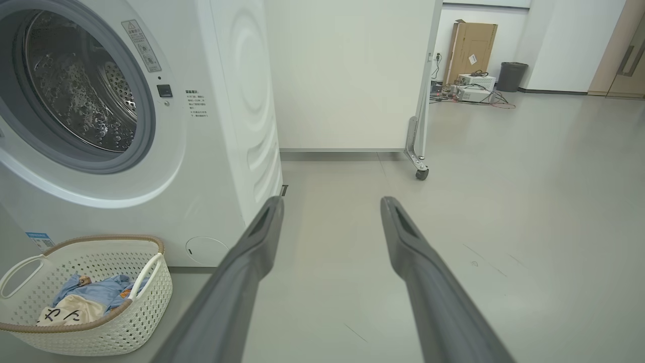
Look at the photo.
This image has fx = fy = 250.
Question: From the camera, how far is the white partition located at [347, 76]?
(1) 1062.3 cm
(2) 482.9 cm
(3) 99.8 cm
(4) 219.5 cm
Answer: (3)

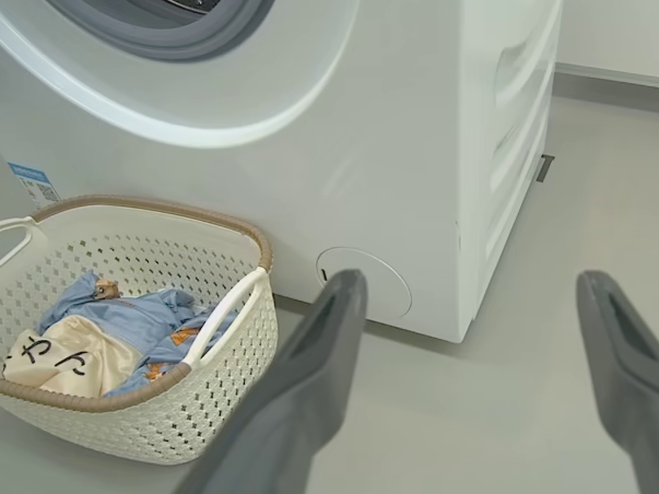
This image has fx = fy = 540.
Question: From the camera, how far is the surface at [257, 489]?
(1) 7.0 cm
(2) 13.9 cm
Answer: (1)

